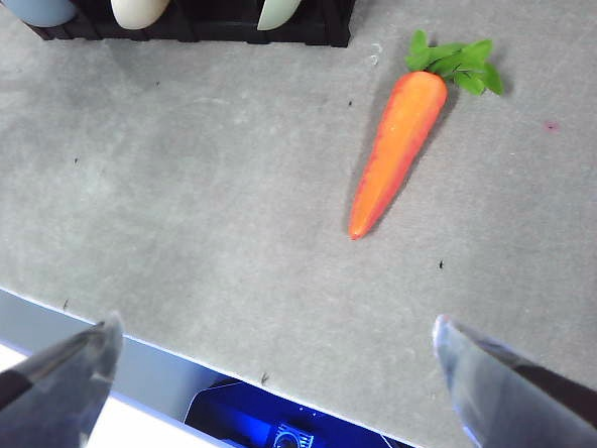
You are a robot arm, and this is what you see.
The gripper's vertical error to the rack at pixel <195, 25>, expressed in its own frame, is 10.8 cm up.
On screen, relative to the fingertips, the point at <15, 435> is lower.
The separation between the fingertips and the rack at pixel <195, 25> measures 42.3 cm.
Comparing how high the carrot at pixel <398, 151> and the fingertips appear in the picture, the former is higher.
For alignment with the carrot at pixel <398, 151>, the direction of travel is right.
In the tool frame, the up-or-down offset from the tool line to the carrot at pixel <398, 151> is 1.0 cm up.
